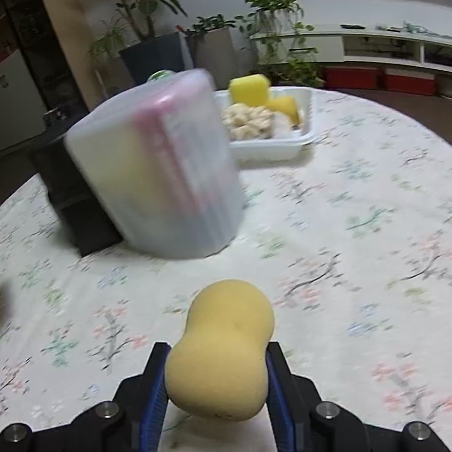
Prompt: How broad is the tan peanut-shaped sponge at (230, 352)? (Unit: cm) A rough figure will do.
Response: Approx. 3 cm.

Prompt: Checking: how far is the tan peanut-shaped sponge at (230, 352) from the table at (394, 249)? (Unit: cm) A rough figure will do.
Response: Approx. 17 cm.

Prompt: Compute the depth of the white tray at (268, 150) in camera coordinates. (Unit: cm) A rough figure will do.
Response: Approx. 30 cm.

Prompt: Between the tan peanut-shaped sponge at (230, 352) and the table at (394, 249), which is at greater depth?
Response: The table.

